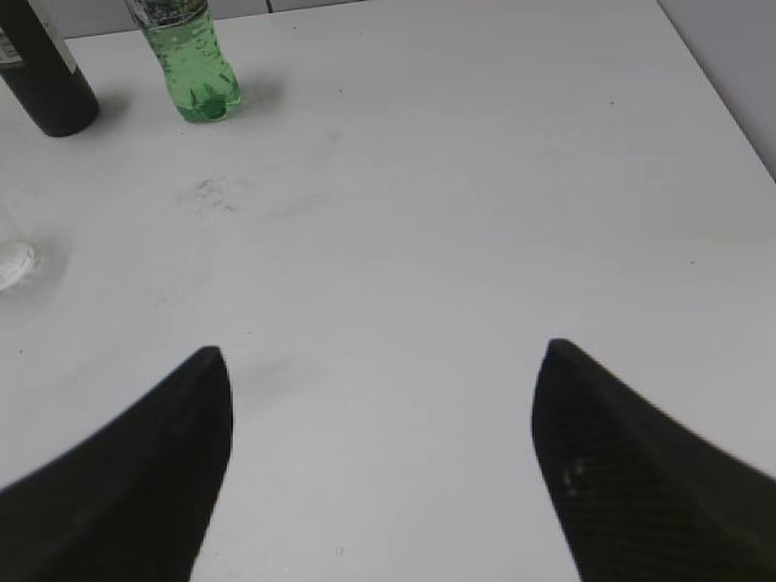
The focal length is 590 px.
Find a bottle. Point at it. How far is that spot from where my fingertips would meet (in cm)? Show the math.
Where the fingertips would meet: at (385, 393), depth ≈ 12.1 cm
Bottle: at (39, 69), depth ≈ 50.3 cm
Ahead = object depth - fingertip depth = 50.3 - 12.1 = 38.2 cm
Right of the fingertips ≈ -29.3 cm
Down from the fingertips ≈ -19.2 cm
Total distance = √(ahead² + right² + down²) = √(38.2² + (-29.3)² + (-19.2)²) = 51.8 cm
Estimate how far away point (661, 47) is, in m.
0.543
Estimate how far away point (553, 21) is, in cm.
58.5
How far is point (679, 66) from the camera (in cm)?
52.5
